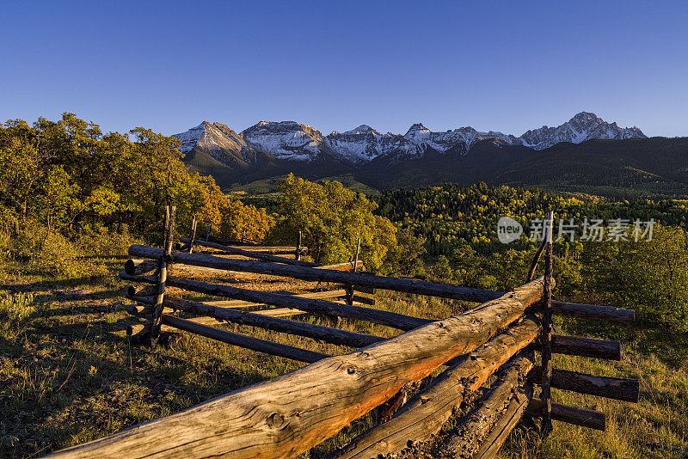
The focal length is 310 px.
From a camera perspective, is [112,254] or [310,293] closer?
[310,293]

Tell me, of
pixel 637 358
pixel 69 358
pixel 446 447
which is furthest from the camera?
pixel 637 358

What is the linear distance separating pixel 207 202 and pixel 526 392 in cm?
2796

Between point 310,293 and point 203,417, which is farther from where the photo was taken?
point 310,293

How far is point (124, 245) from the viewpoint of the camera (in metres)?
18.1

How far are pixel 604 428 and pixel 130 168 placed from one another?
28186mm

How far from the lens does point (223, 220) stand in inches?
1136

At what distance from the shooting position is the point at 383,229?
4441 cm

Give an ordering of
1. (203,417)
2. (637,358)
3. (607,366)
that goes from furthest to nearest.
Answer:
(637,358) → (607,366) → (203,417)

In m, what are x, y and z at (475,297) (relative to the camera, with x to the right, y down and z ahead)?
(1.99, 1.04, 4.71)

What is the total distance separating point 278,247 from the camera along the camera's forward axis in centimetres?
1536

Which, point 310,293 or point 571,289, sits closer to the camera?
point 310,293

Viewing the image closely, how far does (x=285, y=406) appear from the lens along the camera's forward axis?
1.31 meters

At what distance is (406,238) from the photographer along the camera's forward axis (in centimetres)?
6034

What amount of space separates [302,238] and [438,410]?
2289 cm

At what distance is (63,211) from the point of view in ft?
56.7

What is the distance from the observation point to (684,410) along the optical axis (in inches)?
235

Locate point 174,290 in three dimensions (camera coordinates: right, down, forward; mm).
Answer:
(-3747, 1356, 6855)

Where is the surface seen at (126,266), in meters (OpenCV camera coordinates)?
(-3.91, 0.67, 5.60)

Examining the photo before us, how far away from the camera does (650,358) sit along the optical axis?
11914 millimetres

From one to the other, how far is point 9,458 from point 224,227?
2685cm

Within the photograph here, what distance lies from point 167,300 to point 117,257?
13.4 metres

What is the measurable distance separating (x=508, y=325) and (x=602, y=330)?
597 inches
